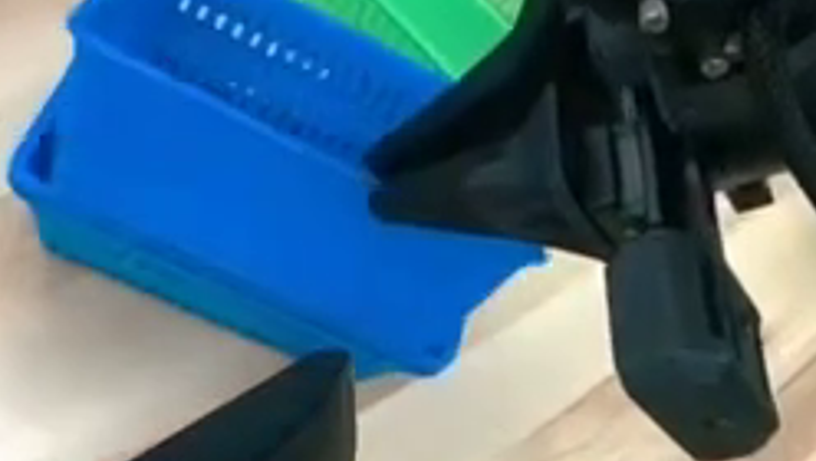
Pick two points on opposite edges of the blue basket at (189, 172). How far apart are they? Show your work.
Actual span ≈ 14.5 cm
Edge pixels: (70, 73), (494, 285)
Span in pixels = √((494 − 70)² + (285 − 73)²) = 474 px
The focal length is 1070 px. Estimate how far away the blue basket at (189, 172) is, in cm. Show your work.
Distance = focal length × actual span ÷ span in pixels = 1070 × 14.5 ÷ 474 = 32.7 cm
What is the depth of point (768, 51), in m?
0.231
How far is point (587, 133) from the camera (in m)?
0.266
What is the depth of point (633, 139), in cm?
25.2
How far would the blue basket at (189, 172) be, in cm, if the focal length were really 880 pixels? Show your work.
Distance = focal length × actual span ÷ span in pixels = 880 × 14.5 ÷ 474 = 26.9 cm
